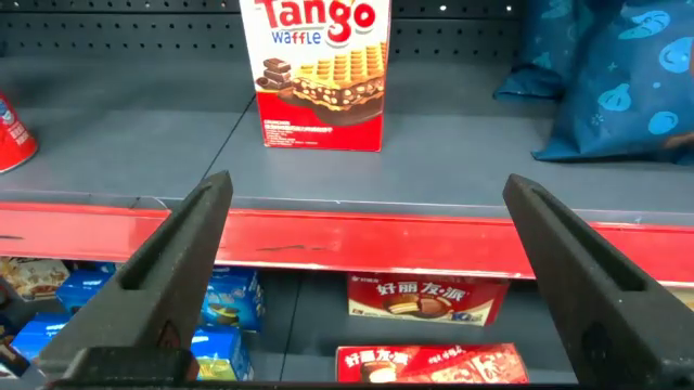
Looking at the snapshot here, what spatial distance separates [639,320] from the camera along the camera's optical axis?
0.069m

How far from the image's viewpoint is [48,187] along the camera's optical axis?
26.4 centimetres

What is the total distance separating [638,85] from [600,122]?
31 mm

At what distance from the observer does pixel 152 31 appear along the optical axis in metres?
0.480

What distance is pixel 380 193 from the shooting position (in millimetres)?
255

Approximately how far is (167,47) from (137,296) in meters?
0.520

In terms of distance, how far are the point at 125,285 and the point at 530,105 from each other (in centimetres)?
39.8

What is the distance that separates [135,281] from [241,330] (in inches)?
23.49

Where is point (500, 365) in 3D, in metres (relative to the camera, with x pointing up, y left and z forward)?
(-0.228, -0.206, 0.469)

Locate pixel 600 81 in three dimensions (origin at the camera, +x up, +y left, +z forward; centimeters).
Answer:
(8.2, -18.5, 25.5)

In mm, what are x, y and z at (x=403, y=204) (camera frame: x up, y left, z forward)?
(-7, -40, 245)

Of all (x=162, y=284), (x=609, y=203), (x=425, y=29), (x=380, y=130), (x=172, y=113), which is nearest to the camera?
(x=162, y=284)

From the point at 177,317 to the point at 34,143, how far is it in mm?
326

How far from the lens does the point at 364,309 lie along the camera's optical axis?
638 millimetres

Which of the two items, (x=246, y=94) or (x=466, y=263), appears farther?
(x=246, y=94)

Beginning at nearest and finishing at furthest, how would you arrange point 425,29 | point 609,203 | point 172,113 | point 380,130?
1. point 609,203
2. point 380,130
3. point 172,113
4. point 425,29

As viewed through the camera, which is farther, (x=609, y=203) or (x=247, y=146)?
(x=247, y=146)

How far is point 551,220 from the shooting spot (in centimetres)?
9.9

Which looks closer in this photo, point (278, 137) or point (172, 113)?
point (278, 137)

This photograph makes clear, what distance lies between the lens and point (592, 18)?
0.282 m

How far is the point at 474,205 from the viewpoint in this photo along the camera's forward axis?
0.243 metres

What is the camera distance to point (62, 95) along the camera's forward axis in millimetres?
399

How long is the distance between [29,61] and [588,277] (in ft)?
2.188
